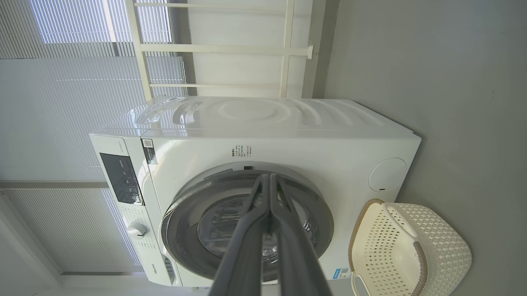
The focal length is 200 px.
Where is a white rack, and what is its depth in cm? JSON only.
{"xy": [286, 52], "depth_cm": 108.7}
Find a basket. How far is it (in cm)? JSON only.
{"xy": [410, 256], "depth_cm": 54.5}
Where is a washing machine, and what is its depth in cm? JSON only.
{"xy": [187, 149], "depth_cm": 43.4}
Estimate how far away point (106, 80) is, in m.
1.16
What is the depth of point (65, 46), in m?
1.06
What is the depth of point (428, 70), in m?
0.48
